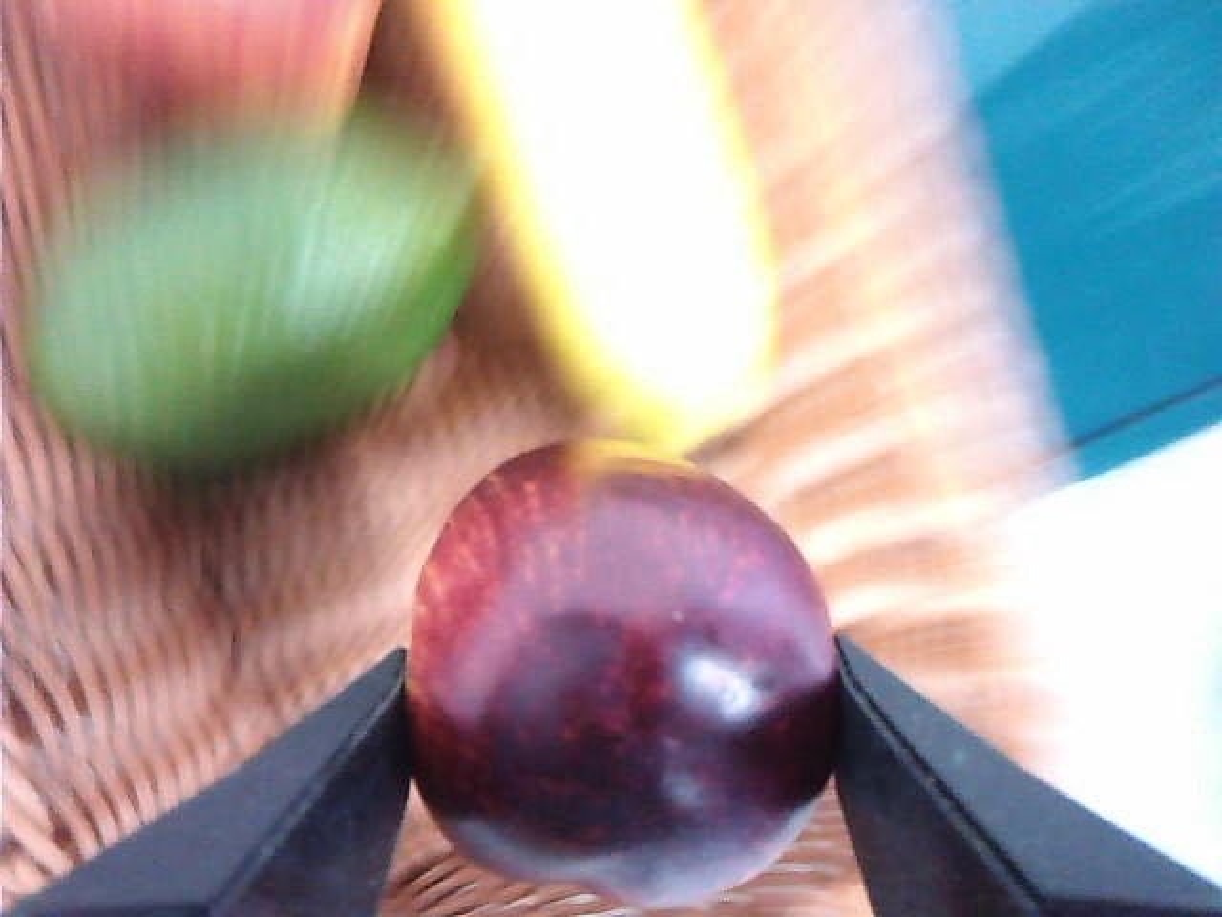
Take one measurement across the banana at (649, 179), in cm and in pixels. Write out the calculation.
True span ≈ 5.8 cm
Edges: (504, 244), (743, 138)
Span in the image = √((743 − 504)² + (244 − 138)²) = 261 px
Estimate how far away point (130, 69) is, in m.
0.17
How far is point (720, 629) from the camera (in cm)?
9.8
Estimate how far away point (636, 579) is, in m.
0.10
